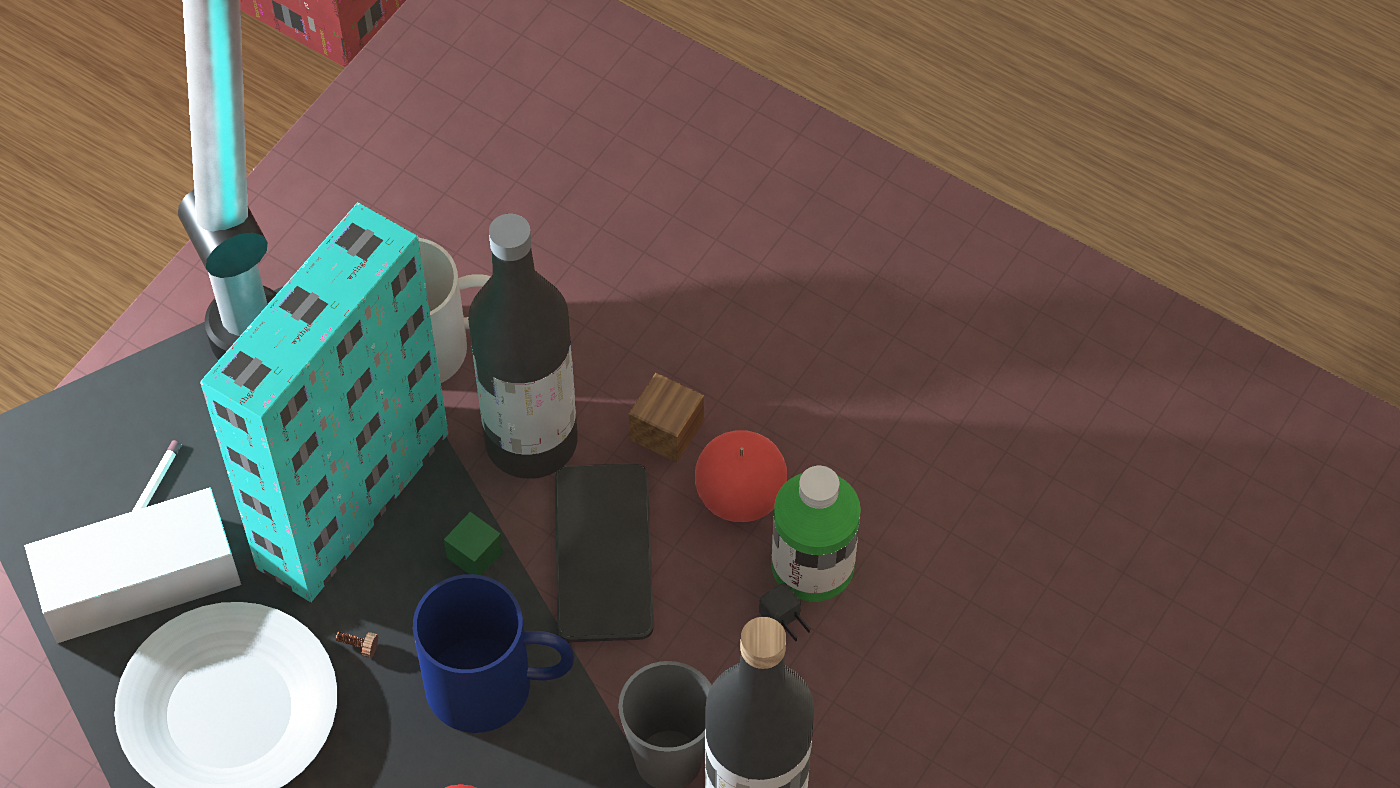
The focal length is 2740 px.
From the camera's point of view, is the surface at x=448, y=558 more than 1 m away? Write 1 for yes and 0 for no. 1
The mug located at x=474, y=639 closer than 1 m to the lens? Write 1 for yes and 0 for no. 0
How far away does the surface at x=597, y=572 sit from the point where this was shot (metres)? Roughly 2.17 m
